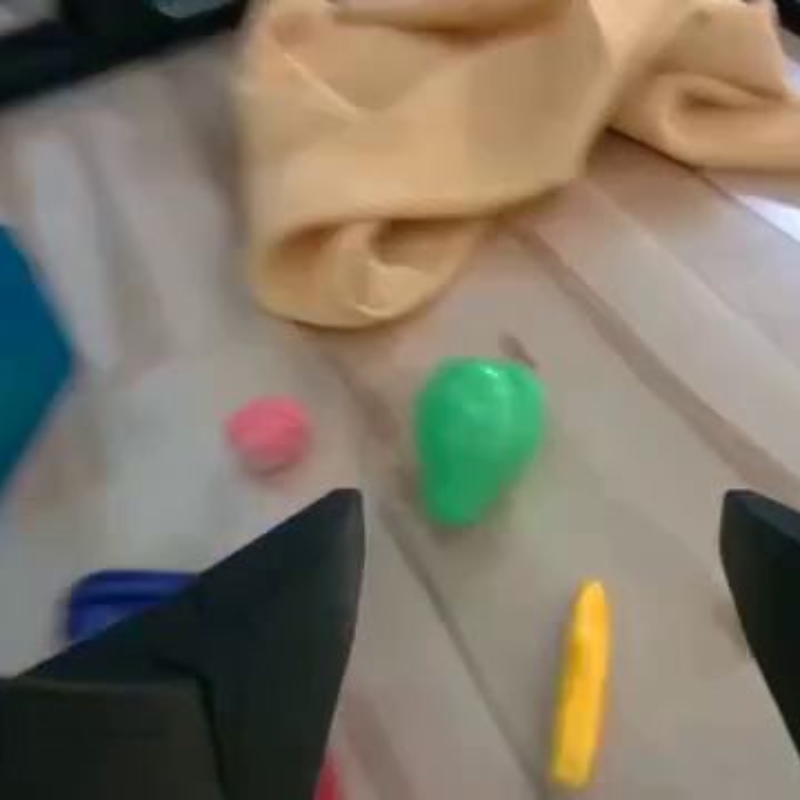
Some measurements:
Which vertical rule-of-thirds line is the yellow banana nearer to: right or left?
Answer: right
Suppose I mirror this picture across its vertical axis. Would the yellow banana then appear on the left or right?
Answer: left
